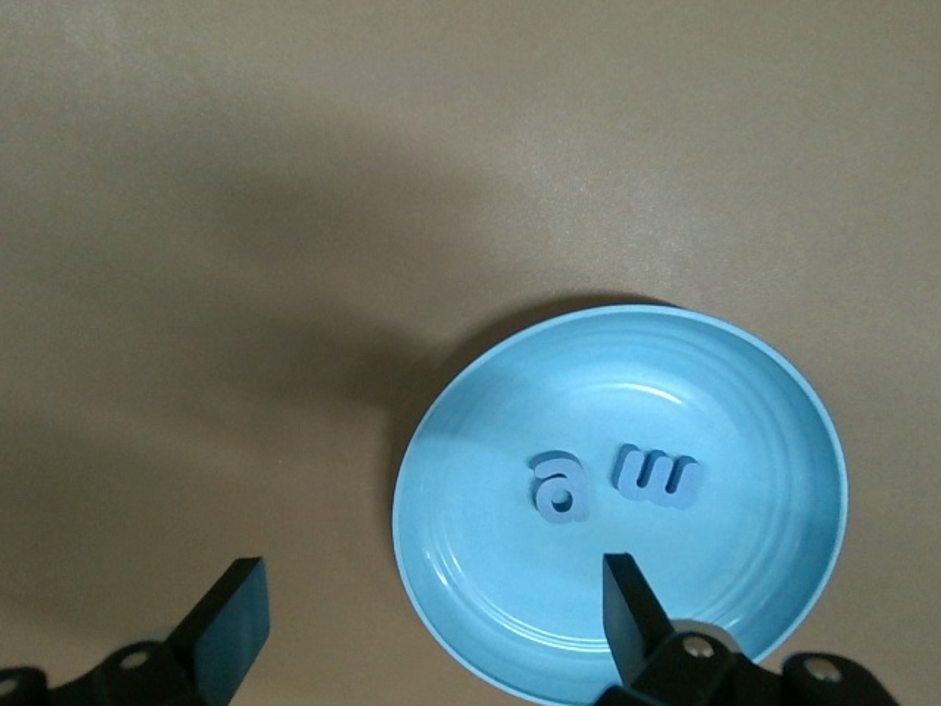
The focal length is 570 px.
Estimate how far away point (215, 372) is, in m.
0.254
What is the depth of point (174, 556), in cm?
27.8
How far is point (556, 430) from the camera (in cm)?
25.4
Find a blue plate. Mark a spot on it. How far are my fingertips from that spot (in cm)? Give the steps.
Where the fingertips would meet: at (436, 562), depth ≈ 16.4 cm
Blue plate: at (471, 443), depth ≈ 25.2 cm
Ahead = object depth - fingertip depth = 25.2 - 16.4 = 8.8 cm
Right of the fingertips ≈ 1.0 cm
Down from the fingertips ≈ -2.1 cm
Straight-line distance = √(ahead² + right² + down²) = √(8.8² + 1.0² + (-2.1)²) = 9.1 cm
